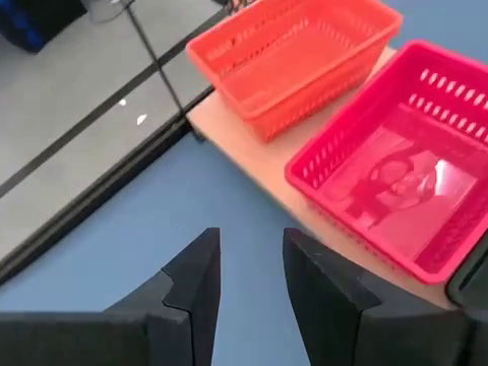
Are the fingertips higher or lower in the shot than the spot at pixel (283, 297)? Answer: Higher
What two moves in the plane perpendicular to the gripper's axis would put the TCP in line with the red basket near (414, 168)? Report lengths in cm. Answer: Right 14.5 centimeters; down 2.1 centimeters
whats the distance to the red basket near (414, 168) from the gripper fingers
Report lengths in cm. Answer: About 21.5 centimeters
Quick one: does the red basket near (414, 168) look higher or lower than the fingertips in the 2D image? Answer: Higher
